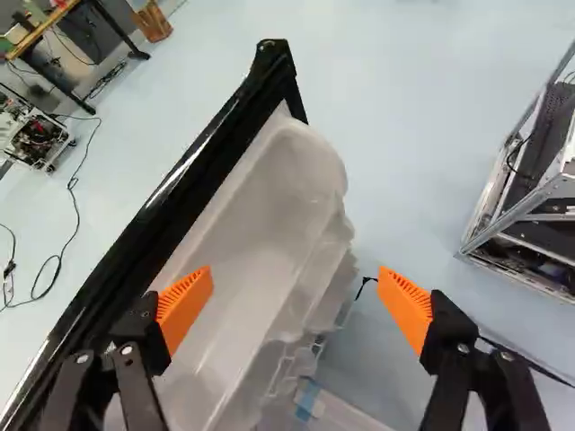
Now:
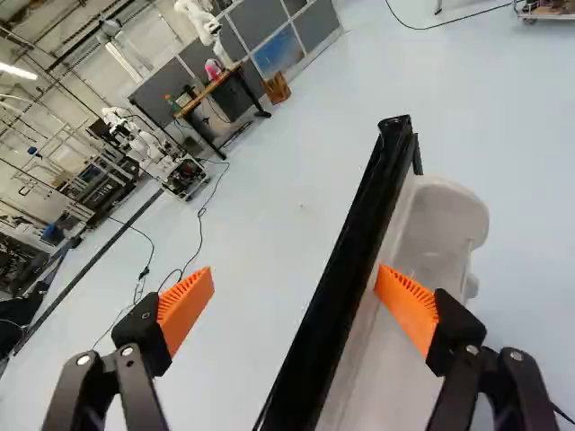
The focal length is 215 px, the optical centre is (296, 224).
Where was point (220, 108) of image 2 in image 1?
[75, 45]
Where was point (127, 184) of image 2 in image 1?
out of view
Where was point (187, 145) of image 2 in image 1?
[33, 96]
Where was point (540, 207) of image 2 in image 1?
[382, 150]
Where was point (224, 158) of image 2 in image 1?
[93, 112]
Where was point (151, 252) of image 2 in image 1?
[13, 243]
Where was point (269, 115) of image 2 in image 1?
[148, 56]
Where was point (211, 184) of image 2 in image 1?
[80, 147]
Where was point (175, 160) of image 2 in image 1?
[18, 118]
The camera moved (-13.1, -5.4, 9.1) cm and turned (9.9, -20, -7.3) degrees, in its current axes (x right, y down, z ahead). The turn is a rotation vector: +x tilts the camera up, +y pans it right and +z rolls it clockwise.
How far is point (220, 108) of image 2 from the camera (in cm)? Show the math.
Match in image 1: (75, 45)
Lens distortion: too large to triangulate
Estimated depth ~ 305.7 cm
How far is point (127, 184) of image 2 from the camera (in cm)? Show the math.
Match in image 1: out of view, so can't triangulate
Estimated depth ~ 441.8 cm
